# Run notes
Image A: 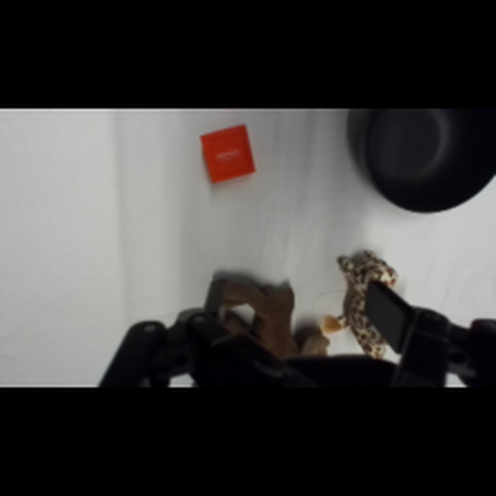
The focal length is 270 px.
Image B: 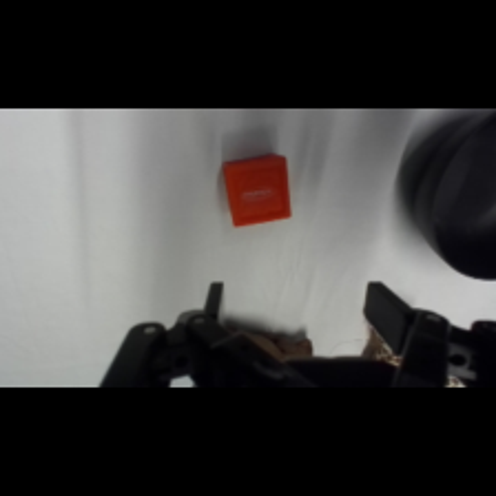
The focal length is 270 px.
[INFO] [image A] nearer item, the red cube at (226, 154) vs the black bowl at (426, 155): The red cube.
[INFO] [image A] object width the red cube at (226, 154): 6 centimetres.
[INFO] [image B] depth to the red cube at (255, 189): 24 centimetres.
